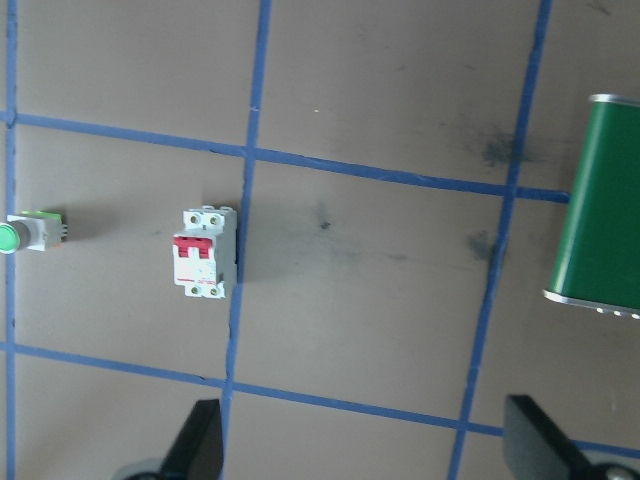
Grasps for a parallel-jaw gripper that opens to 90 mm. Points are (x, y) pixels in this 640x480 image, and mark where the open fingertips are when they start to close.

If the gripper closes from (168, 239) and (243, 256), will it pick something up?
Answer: Yes

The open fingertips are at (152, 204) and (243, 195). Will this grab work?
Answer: No

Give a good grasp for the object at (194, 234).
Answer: [[161, 257], [250, 249]]

